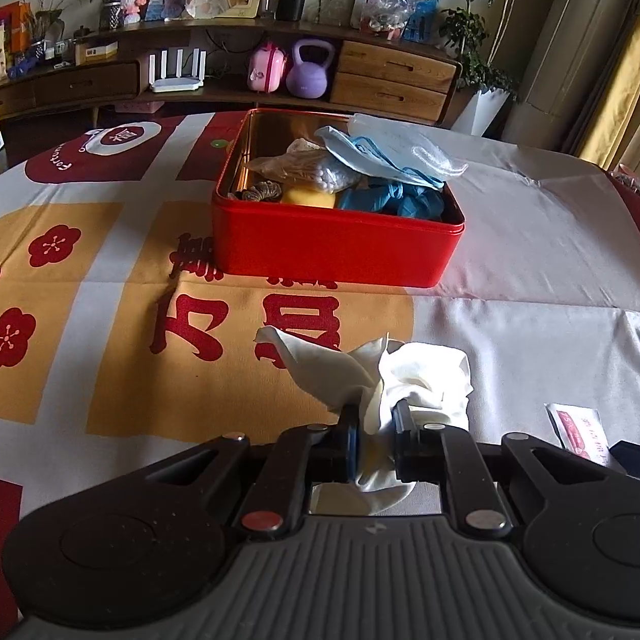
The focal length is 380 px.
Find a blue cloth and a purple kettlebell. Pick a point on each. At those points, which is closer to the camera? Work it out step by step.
Blue cloth: at (393, 197), depth ≈ 28.9 cm
Purple kettlebell: at (306, 80), depth ≈ 131.7 cm
Depths: 28.9 < 131.7
Answer: blue cloth
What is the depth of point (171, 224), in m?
0.280
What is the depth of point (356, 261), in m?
0.268
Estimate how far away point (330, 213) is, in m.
0.236
